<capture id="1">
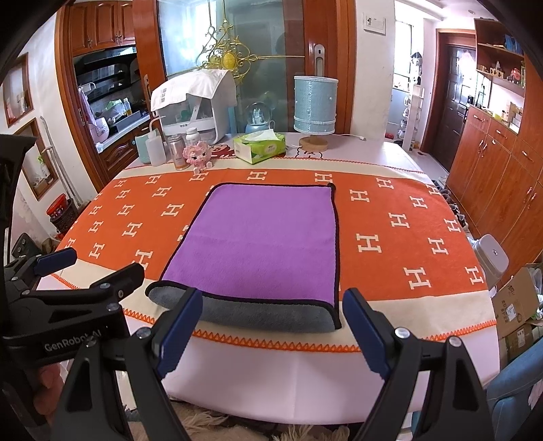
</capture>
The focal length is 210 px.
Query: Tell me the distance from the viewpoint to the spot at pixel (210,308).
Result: around 275 mm
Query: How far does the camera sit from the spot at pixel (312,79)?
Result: around 459 mm
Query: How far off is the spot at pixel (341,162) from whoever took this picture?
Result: around 578 mm
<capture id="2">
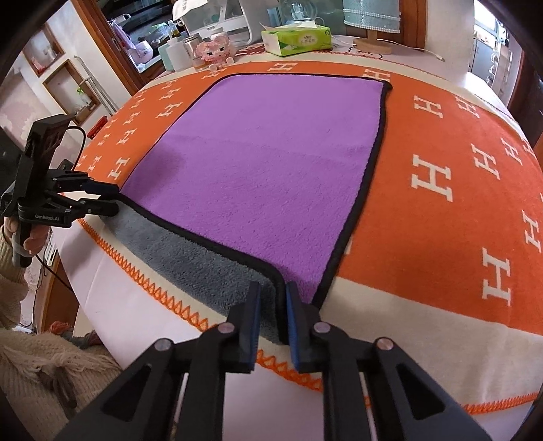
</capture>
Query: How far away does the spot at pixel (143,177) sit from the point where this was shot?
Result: around 229 mm
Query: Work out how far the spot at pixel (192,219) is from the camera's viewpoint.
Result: around 179 mm
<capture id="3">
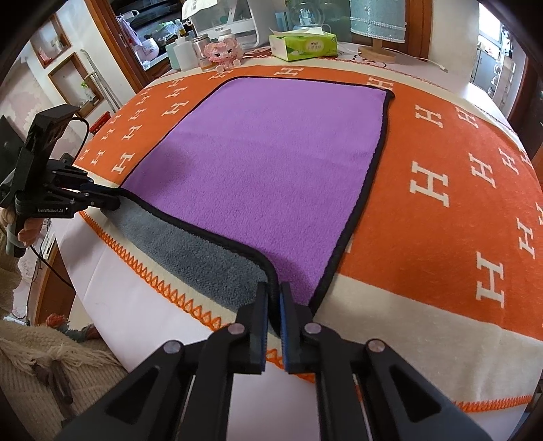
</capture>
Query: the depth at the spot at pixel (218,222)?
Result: around 177 mm
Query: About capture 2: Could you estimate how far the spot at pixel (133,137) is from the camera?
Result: around 316 mm
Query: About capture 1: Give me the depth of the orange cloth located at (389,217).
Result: around 408 mm
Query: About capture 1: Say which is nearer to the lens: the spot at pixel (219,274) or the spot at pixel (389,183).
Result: the spot at pixel (219,274)
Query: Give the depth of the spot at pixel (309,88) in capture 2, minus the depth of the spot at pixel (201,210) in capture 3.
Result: 47 mm
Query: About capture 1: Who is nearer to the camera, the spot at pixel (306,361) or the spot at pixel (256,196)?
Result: the spot at pixel (306,361)
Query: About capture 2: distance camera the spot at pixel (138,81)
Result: around 921 mm
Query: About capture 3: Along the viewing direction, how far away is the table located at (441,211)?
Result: around 145 mm
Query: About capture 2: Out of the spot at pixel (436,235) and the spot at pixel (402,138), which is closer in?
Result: the spot at pixel (436,235)
